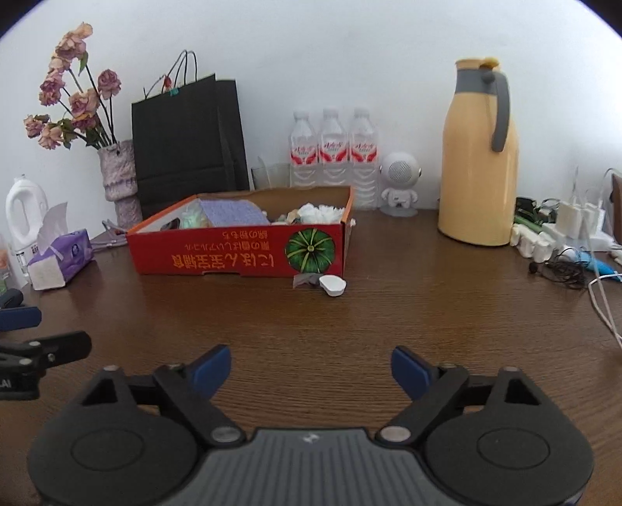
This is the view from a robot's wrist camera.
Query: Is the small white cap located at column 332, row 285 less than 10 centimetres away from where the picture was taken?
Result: no
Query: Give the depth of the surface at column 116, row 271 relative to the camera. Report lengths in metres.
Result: 0.419 metres
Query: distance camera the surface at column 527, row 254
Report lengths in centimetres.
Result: 36.6 centimetres
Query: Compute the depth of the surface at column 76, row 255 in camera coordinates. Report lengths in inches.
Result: 16.7 inches
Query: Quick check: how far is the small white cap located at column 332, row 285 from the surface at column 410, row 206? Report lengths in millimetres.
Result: 358 millimetres
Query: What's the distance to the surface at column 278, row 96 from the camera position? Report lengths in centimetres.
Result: 54.0 centimetres
